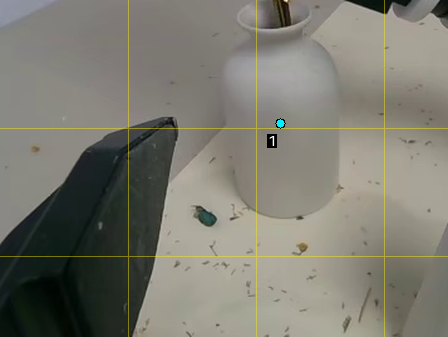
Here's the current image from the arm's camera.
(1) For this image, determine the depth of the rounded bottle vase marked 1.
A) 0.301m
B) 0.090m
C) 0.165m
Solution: A
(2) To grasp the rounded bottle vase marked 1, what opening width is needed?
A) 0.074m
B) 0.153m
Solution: A
